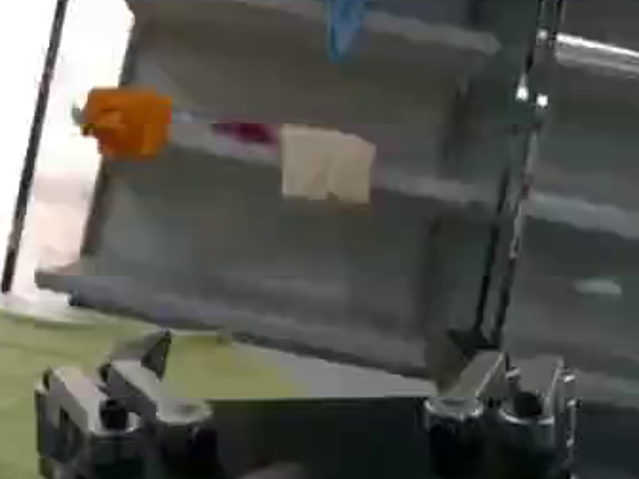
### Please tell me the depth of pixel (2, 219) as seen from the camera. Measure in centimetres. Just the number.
191

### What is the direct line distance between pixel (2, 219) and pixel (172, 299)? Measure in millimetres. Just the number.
902

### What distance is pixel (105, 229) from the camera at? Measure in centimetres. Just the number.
169

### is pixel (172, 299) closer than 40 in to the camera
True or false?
False.

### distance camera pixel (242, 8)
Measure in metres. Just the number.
1.40

